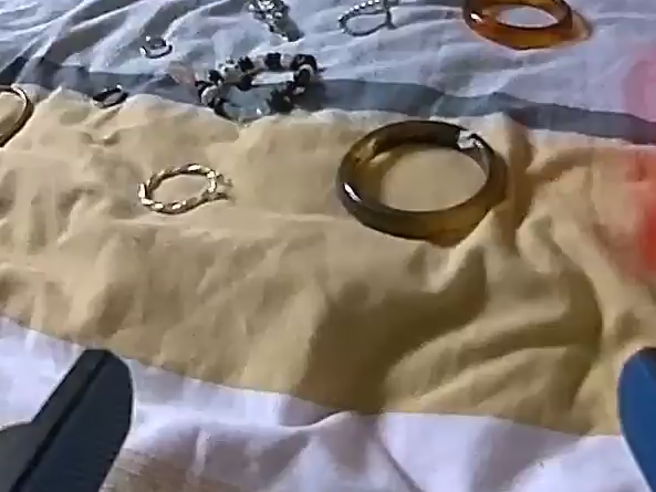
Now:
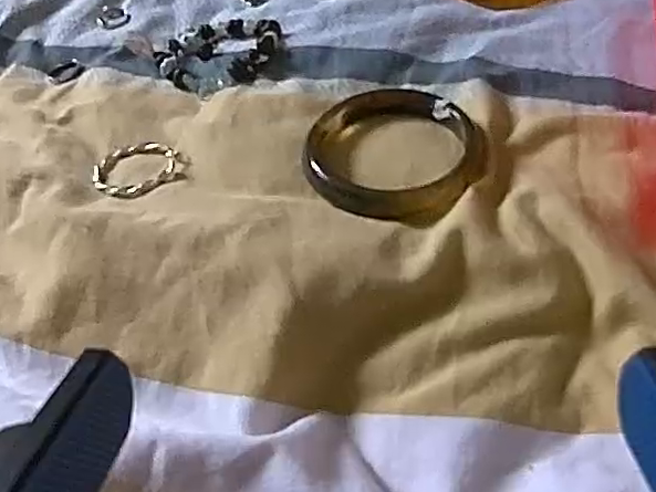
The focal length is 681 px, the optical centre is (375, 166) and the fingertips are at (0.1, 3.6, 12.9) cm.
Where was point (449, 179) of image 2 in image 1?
[471, 203]
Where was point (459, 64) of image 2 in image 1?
[483, 99]
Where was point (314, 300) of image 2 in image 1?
[347, 309]
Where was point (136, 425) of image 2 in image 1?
[171, 418]
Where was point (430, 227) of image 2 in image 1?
[454, 246]
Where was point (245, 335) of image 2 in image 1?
[282, 339]
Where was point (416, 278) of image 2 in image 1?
[439, 291]
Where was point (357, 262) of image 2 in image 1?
[386, 276]
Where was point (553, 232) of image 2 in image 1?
[567, 253]
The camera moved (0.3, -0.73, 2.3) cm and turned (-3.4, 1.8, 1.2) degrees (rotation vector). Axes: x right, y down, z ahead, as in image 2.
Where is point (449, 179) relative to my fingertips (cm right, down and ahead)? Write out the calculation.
Match in image 1: (471, 203)
Lens distortion: small
With the camera's turn undone = (471, 203) rotated by (3.4, -1.8, -1.2) degrees = (449, 161)
Disparity in y = 161 − 179 = -18 px
Pixels from centre = 161 − 166 = -5 px
Depth = (focal length × move down − pixels from centre × move ahead) ÷ disparity = (681 × (-0.73) − (-5) × 2.3) ÷ (-18) = (-497.13 − (-11.5)) ÷ (-18) = -485.63 ÷ (-18) = 27.0 cm
Right of the camera = (x − centre x) × depth ÷ focal length = (449 − 375) × 27.0 ÷ 681 = 2.9 cm
Down from the camera = (y − centre y) × depth ÷ focal length = (179 − 166) × 27.0 ÷ 681 = 0.5 cm
From the fingertips = (right, down, depth) − fingertips = (2.9, 0.5, 27.0) − (0.1, 3.6, 12.9) = (2.8, -3.1, 14.1) cm
Between the fingers? no
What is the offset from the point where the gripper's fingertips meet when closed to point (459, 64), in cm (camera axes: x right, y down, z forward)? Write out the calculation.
Match in image 1: (483, 99)
Lens distortion: small
With the camera's turn undone = (483, 99) rotated by (3.4, -1.8, -1.2) degrees = (460, 56)
Disparity in y = 56 − 64 = -8 px, too small to triangulate
Estimated depth ≈ 34.2 cm
Right of the camera = (x − centre x) × depth ÷ focal length = (459 − 375) × 34.2 ÷ 681 = 4.2 cm
Down from the camera = (y − centre y) × depth ÷ focal length = (64 − 166) × 34.2 ÷ 681 = -5.1 cm
From the fingertips = (right, down, depth) − fingertips = (4.2, -5.1, 34.2) − (0.1, 3.6, 12.9) = (4.1, -8.7, 21.3) cm
Between the fingers? no
